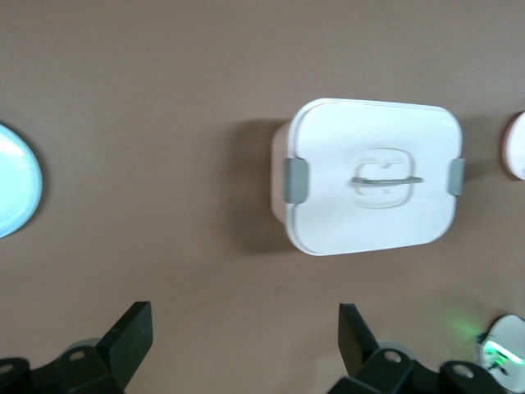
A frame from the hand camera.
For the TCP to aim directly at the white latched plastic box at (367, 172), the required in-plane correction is 6.7 inches to the right and 3.0 inches up.
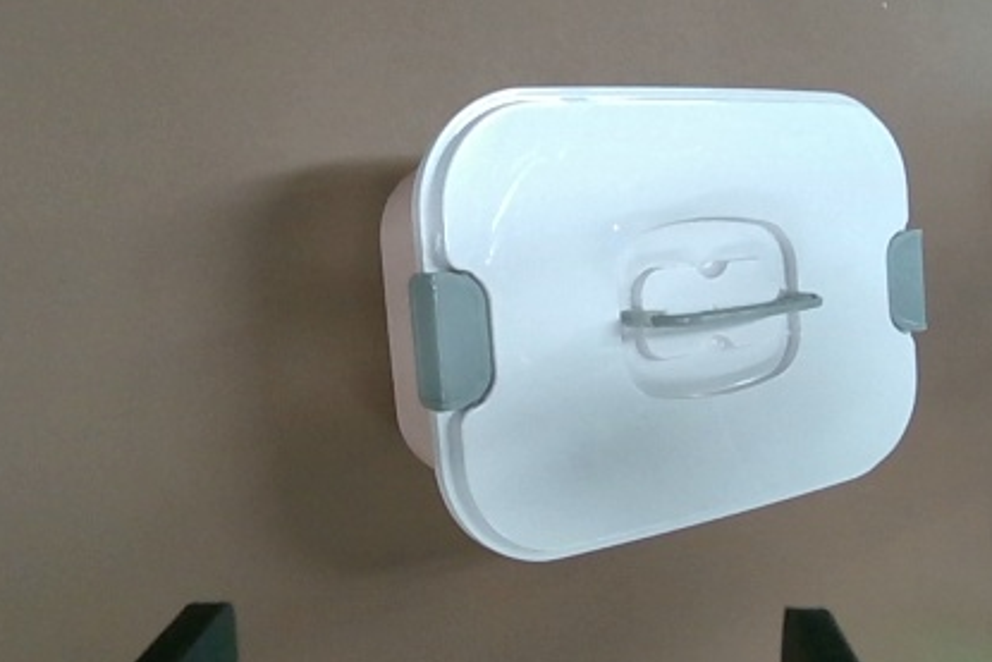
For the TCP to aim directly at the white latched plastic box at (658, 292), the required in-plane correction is 2.3 inches to the right and 1.6 inches up.
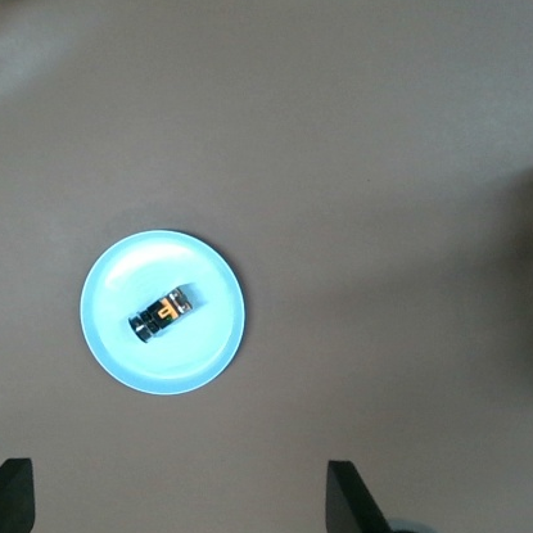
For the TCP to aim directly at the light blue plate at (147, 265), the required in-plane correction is 2.5 inches to the left and 2.6 inches up.
